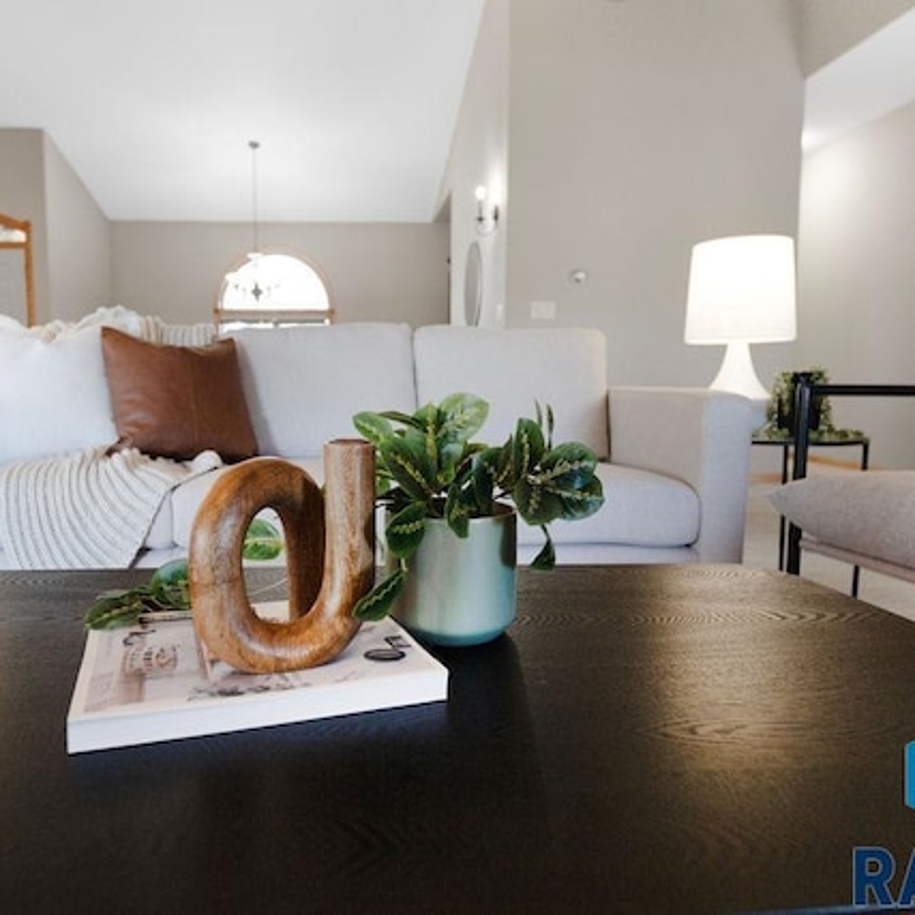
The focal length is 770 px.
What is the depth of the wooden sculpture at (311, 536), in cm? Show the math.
Edge pixels: (280, 459), (280, 673)
Physical span ≈ 18.4 cm
Span in the image = 673 - 459 = 214 px
Depth = focal length · physical span / span in the image = 770 · 18.4 / 214 = 66.2 cm
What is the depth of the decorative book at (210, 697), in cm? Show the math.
Edge pixels: (66, 721), (447, 669)
Physical span ≈ 31.0 cm
Span in the image = √((447 - 66)² + (721 - 669)²) = 385 px
Depth = focal length · physical span / span in the image = 770 · 31.0 / 385 = 62.0 cm
